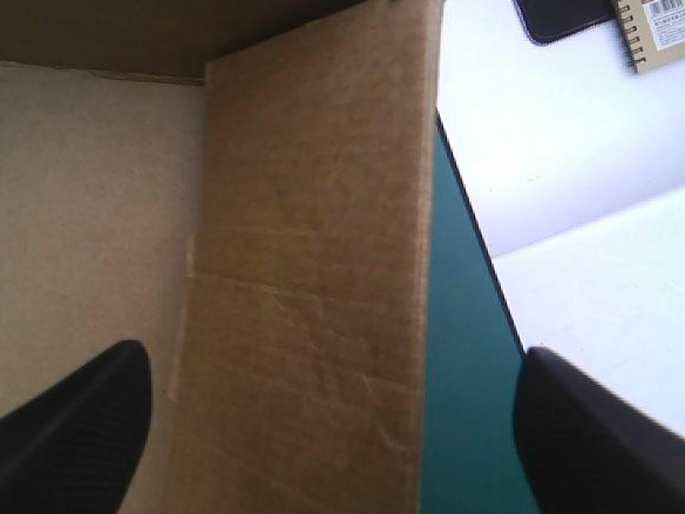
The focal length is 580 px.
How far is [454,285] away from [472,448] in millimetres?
69

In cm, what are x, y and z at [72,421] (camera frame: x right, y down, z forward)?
(-4.1, 2.5, 8.8)

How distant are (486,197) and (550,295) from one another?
102 millimetres

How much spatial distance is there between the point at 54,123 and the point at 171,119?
4.5 centimetres

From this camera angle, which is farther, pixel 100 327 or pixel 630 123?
pixel 630 123

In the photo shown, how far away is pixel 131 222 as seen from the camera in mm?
231

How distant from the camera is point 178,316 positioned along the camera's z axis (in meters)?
0.23

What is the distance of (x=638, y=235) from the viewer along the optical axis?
0.44 m

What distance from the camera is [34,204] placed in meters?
0.23

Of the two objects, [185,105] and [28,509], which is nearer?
[28,509]

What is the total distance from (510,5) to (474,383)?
14.59 inches

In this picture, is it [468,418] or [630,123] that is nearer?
[468,418]

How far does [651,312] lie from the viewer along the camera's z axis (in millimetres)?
433

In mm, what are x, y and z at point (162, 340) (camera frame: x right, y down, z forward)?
(-72, 34, 234)

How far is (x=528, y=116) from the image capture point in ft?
1.62

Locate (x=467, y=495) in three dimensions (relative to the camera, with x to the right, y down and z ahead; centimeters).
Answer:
(5.2, 10.0, 25.0)

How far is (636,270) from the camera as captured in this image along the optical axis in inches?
17.10

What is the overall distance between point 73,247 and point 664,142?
0.48 m

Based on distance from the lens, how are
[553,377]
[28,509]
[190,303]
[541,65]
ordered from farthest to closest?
[541,65] > [190,303] > [553,377] > [28,509]

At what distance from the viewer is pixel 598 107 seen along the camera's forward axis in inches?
19.62

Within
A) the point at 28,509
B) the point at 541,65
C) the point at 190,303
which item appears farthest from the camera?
the point at 541,65

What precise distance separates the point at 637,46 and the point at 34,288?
50.3 centimetres

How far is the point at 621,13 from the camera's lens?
500mm
